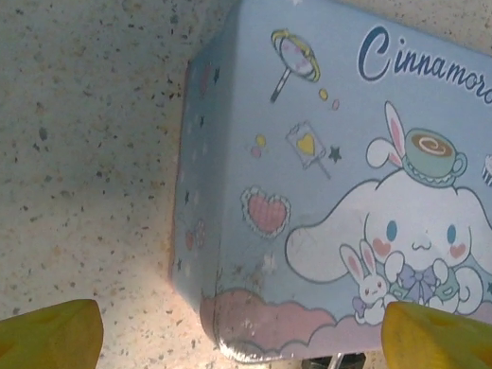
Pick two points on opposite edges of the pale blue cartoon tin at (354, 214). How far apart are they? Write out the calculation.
Actual size ≈ 12.7 cm
Edges: (354, 8), (354, 351)
Size in pixels = 351 − 8 = 343 px
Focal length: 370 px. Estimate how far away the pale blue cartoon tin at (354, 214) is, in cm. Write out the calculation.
Distance from the camera = focal length × actual size ÷ size in pixels = 370 × 12.7 ÷ 343 = 13.7 cm
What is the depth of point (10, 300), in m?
0.16
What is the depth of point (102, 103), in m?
0.17
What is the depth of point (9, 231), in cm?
15.6
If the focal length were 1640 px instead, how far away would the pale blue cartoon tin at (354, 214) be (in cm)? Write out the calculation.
Distance from the camera = focal length × actual size ÷ size in pixels = 1640 × 12.7 ÷ 343 = 60.7 cm
